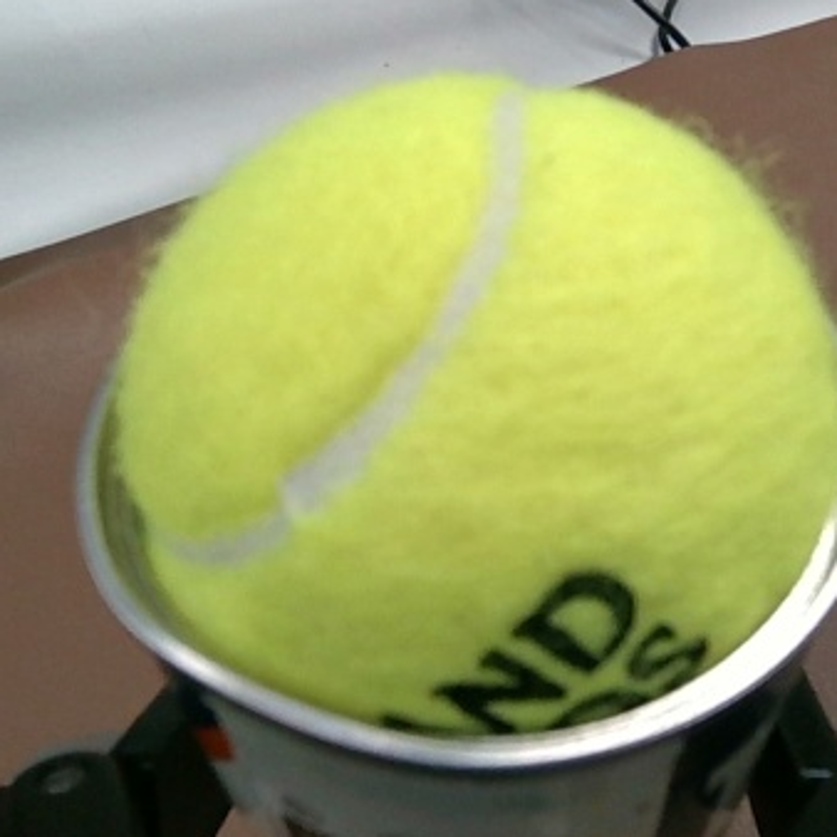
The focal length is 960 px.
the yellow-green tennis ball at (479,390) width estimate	6.8 centimetres.
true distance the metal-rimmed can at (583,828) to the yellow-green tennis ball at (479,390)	4.8 centimetres.
